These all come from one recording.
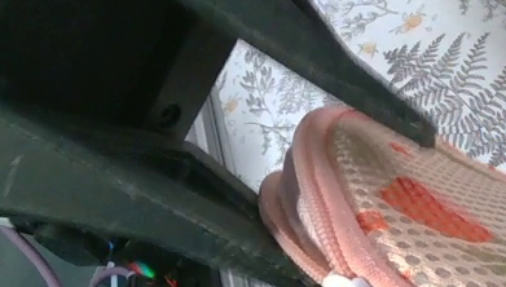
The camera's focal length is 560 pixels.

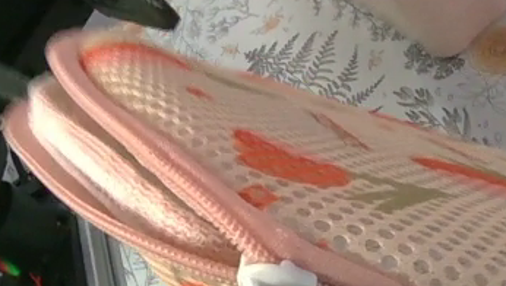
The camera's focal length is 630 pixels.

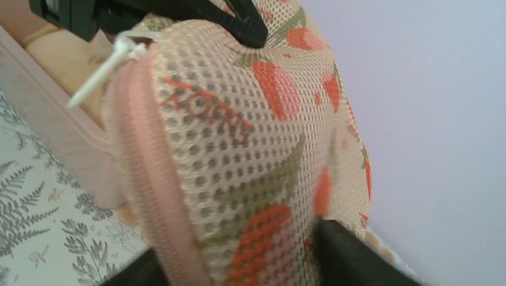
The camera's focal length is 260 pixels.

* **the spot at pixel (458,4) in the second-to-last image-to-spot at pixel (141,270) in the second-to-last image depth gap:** 9.4 cm
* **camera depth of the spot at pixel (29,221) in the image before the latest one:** 50.0 cm
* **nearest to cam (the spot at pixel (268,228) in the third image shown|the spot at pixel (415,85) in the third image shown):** The spot at pixel (268,228) in the third image shown
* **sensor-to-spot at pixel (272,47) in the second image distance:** 53.6 cm
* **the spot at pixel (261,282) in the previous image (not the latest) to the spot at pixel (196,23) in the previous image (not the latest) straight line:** 55.8 cm
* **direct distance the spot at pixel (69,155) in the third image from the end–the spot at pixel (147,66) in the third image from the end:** 4.9 cm
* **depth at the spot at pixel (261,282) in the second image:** 8.0 cm
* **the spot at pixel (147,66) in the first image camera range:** 15.2 cm
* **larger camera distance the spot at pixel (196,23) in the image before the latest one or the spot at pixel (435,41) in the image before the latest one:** The spot at pixel (196,23) in the image before the latest one
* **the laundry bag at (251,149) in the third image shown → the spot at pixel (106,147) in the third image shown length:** 19.9 cm
